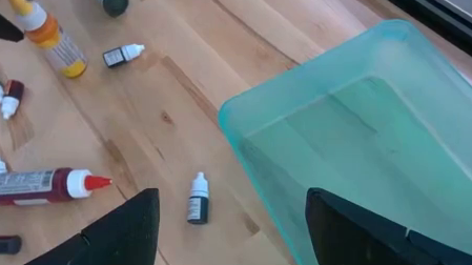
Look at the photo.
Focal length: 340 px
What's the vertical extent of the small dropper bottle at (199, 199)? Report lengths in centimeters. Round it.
2 cm
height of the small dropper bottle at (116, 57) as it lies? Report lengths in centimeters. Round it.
2 cm
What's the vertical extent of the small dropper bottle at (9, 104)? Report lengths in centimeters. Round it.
2 cm
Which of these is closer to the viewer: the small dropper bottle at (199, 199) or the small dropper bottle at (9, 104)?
the small dropper bottle at (199, 199)
